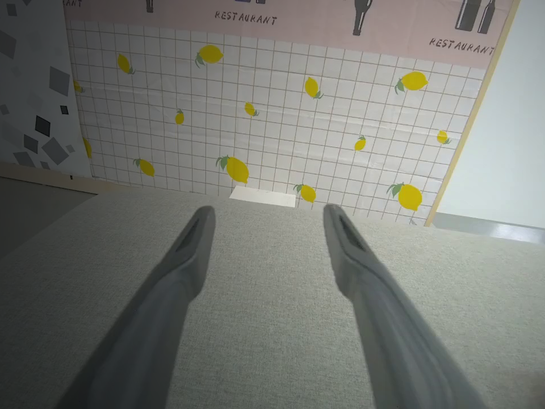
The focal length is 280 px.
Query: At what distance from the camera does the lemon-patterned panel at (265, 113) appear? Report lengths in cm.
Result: 87.0 cm
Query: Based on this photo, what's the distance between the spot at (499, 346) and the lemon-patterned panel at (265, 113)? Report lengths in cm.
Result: 77.3 cm
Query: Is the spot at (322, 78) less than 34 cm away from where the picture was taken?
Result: no
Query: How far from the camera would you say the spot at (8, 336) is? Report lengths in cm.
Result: 22.0 cm
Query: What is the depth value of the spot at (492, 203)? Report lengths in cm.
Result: 112.6 cm
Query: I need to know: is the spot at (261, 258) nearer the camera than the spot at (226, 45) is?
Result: yes
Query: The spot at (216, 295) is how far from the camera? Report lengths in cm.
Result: 27.7 cm
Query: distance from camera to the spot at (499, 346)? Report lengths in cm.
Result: 26.3 cm
